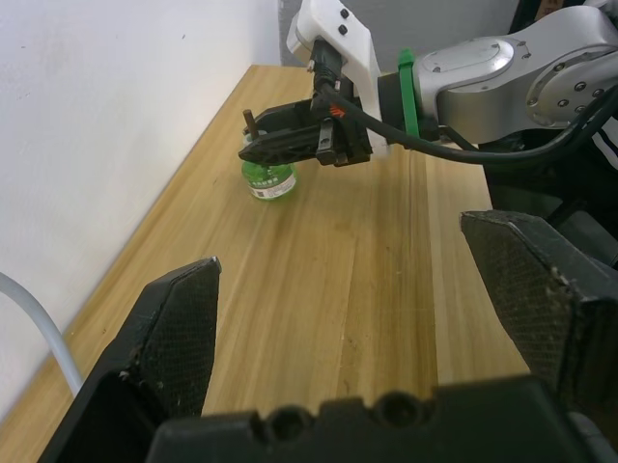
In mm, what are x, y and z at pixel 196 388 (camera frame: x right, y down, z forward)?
(-24, 33, 79)

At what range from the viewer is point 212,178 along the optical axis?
1.279 ft

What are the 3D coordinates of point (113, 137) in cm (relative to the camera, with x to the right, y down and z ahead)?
(-16.2, -7.6, 30.8)

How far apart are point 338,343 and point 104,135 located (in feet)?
0.79

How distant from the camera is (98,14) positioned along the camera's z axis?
0.904 feet

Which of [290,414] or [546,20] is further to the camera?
[546,20]

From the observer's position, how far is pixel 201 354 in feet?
0.28

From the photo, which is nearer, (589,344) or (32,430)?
(589,344)

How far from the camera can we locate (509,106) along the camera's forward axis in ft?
0.80

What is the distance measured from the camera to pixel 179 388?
2.86 inches

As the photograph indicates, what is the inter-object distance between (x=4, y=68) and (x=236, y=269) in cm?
19.5

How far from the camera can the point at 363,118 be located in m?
0.22

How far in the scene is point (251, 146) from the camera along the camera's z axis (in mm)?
312

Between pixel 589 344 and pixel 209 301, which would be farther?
pixel 209 301

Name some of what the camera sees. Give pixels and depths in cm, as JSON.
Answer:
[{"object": "wooden tabletop", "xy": [328, 289], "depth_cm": 29.0}]

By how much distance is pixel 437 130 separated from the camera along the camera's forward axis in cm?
26.0

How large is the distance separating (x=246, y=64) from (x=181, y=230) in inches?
12.87

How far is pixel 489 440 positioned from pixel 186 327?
5.9cm
